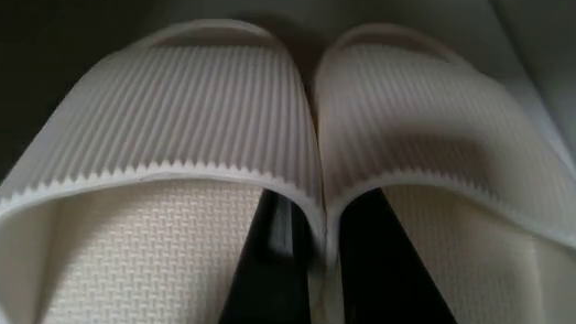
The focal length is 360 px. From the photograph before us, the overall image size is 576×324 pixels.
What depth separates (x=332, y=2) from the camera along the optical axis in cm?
24.3

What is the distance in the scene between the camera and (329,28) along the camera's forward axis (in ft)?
0.843

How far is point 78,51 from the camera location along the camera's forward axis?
0.265 meters

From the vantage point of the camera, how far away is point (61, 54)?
0.874 ft

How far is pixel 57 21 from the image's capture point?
0.837ft

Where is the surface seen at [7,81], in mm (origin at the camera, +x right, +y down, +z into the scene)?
(-205, -59, 267)

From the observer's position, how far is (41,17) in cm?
25.3

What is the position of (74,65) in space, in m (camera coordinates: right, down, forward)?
(-0.157, -0.071, 0.269)

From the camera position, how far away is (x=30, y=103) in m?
0.260

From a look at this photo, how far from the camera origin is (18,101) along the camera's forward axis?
0.850ft

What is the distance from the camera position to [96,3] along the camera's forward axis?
249mm

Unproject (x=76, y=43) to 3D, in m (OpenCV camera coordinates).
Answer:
(-0.152, -0.085, 0.262)
